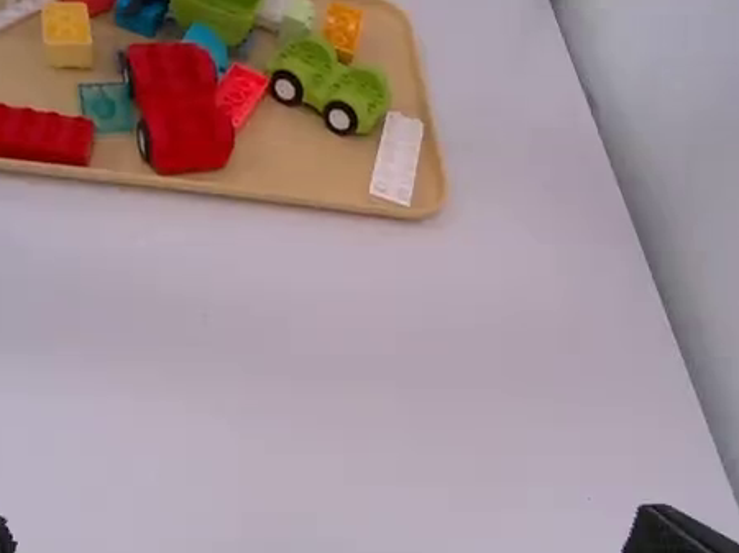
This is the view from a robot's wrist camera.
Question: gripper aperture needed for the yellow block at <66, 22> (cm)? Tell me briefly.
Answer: Somewhere near 3.2 cm.

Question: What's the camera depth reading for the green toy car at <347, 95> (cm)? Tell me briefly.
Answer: About 48.6 cm from the camera.

